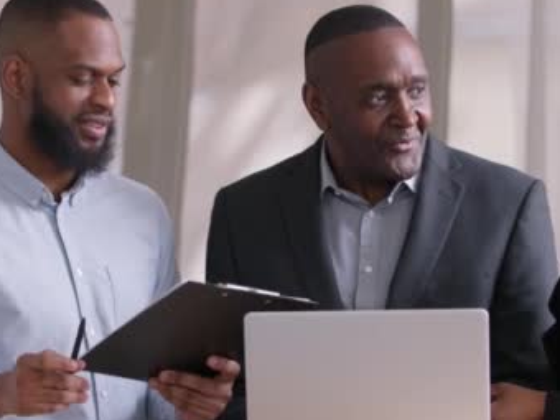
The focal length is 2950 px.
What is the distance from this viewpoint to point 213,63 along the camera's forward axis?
6996 millimetres

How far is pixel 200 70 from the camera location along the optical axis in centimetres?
699

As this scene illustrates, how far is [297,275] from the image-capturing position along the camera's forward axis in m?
5.51

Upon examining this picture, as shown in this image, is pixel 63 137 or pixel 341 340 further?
pixel 63 137

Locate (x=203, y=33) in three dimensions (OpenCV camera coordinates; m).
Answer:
(-0.18, -0.42, 7.00)

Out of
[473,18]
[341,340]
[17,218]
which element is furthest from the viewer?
[473,18]

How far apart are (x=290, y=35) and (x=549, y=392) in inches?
92.0

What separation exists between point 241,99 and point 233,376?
2.10 metres

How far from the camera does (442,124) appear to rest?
695cm

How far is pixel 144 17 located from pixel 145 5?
1.2 inches

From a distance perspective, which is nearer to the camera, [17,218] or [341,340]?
[341,340]

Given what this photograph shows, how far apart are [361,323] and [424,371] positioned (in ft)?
0.36

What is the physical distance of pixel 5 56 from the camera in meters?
5.71

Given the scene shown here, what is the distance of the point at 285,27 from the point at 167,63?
0.97 feet

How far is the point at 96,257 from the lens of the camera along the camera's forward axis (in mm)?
5616

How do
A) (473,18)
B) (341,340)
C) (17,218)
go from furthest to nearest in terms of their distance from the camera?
(473,18) > (17,218) > (341,340)

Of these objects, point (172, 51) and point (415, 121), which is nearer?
point (415, 121)

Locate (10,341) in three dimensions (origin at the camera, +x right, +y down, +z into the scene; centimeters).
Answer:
(-48, 24, 531)

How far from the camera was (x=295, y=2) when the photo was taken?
23.0 ft

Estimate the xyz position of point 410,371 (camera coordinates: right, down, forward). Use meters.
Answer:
(0.18, 0.22, 4.08)

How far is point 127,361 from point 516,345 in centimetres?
98

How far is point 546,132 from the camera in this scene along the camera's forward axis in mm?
6974

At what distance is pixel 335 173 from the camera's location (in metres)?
5.75
